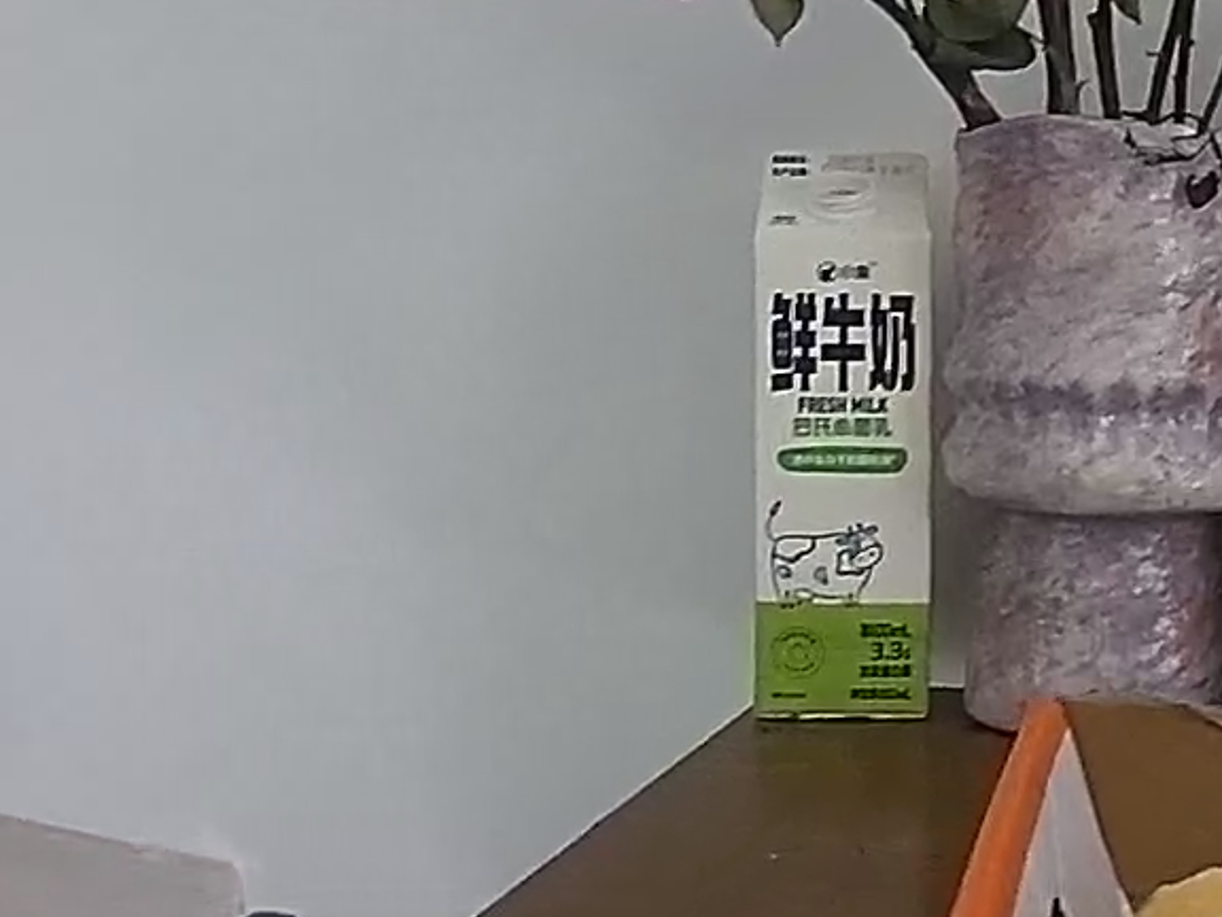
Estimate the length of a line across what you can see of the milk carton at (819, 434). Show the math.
Physical size ≈ 7.0 cm
Edges: (757, 434), (931, 435)
Size in pixels = √((931 − 757)² + (435 − 434)²) = 174 px
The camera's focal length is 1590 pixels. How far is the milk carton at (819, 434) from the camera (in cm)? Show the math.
Depth = focal length × physical size / size in pixels = 1590 × 7.0 / 174 = 64.0 cm
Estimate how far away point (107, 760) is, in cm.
89.2
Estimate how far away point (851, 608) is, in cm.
64.5
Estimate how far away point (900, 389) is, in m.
0.634
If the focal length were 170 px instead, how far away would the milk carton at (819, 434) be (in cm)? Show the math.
Depth = focal length × physical size / size in pixels = 170 × 7.0 / 174 = 6.8 cm
